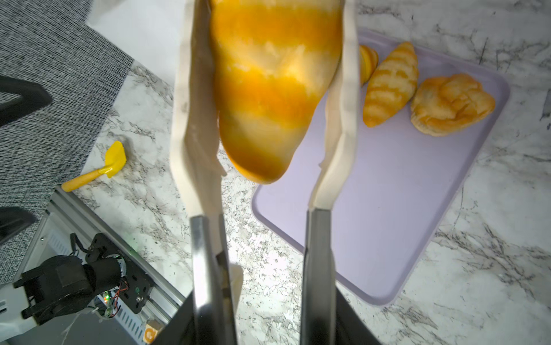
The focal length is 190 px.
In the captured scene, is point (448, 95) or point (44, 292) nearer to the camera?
point (448, 95)

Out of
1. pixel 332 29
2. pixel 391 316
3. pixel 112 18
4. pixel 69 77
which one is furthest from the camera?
pixel 69 77

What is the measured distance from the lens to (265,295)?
0.35 m

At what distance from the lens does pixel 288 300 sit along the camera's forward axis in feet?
1.10

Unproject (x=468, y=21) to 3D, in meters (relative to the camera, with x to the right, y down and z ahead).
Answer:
(0.333, -0.222, 0.317)

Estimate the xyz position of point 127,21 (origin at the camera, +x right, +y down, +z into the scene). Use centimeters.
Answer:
(-11.5, -11.1, 15.8)

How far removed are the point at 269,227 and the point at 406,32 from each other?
40.7 centimetres

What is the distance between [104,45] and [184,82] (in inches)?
26.36

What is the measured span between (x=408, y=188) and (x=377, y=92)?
5.92 inches

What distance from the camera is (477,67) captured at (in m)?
0.29

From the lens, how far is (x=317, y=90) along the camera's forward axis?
3.46 inches

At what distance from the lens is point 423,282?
287 mm

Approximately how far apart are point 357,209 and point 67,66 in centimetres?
72.8

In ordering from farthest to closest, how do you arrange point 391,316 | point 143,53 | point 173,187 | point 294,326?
point 173,187
point 294,326
point 391,316
point 143,53

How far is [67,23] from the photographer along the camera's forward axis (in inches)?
17.63

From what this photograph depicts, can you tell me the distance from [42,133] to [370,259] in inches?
30.76

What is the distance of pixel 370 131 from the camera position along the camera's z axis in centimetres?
33.2

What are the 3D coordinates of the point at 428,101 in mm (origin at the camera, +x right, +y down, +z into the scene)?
(231, -86, 276)

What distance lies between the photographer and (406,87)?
0.954ft

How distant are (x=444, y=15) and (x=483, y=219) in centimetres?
31.6

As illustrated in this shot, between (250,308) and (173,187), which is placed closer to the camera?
(250,308)

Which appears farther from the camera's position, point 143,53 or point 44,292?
point 44,292

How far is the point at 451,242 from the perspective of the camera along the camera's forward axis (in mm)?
284
